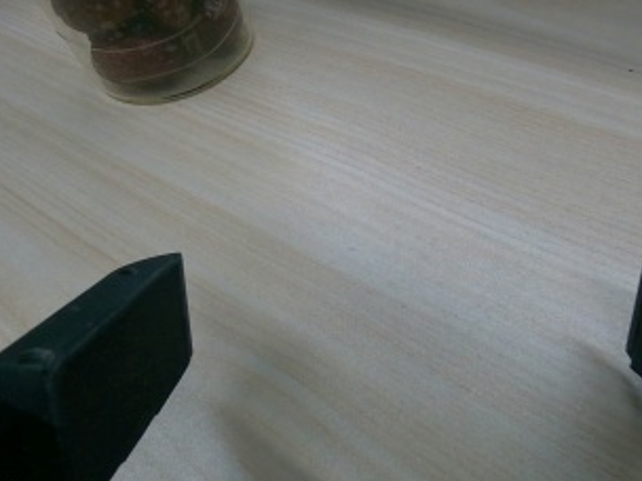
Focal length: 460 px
Query: From this vantage point, how far off is pixel x=110, y=239? Roughly is fine.
Result: It's 0.14 m away.
Query: please estimate depth for pixel x=541, y=193
Roughly is fine.
Result: It's about 0.12 m away.
Query: In terms of depth, which comes first from the camera: pixel x=119, y=275 or pixel x=260, y=123?
Result: It's pixel x=119, y=275.
